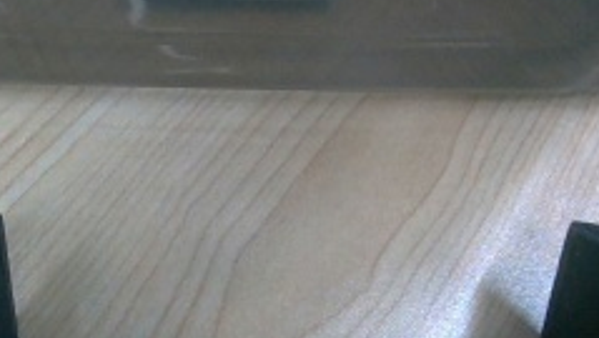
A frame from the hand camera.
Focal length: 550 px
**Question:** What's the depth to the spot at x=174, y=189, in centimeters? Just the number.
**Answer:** 10.7

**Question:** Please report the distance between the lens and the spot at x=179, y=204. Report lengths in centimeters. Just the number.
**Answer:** 10.5

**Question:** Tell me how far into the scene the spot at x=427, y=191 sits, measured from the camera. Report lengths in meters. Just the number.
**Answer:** 0.113

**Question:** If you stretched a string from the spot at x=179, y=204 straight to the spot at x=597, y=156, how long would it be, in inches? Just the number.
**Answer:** 3.5

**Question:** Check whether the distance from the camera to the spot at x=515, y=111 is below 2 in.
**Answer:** No.

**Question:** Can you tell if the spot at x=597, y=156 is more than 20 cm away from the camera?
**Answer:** No.

